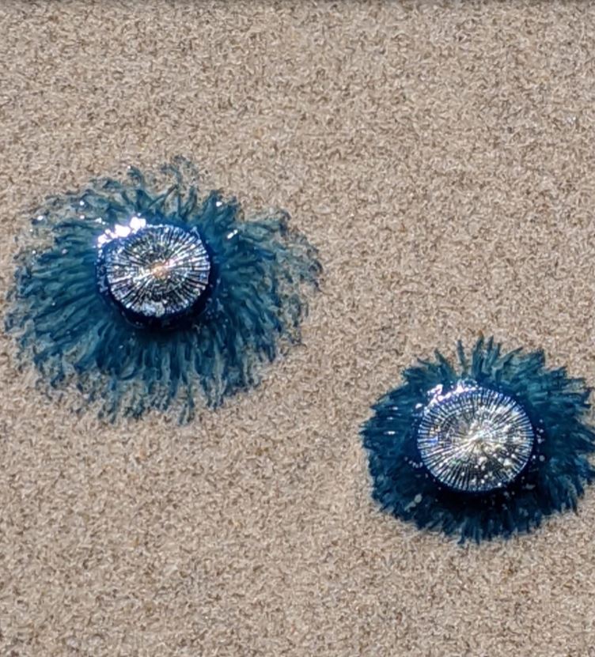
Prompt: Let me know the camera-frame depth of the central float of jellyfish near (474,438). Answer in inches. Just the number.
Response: 10.5

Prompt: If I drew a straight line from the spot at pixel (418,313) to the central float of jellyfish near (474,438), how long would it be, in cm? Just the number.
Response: 2.4

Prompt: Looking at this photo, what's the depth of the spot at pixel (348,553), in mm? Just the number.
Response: 274

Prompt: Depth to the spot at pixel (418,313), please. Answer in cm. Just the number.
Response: 27.8

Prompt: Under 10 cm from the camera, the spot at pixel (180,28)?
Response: no

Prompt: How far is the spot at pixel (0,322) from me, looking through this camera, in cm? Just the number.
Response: 27.3

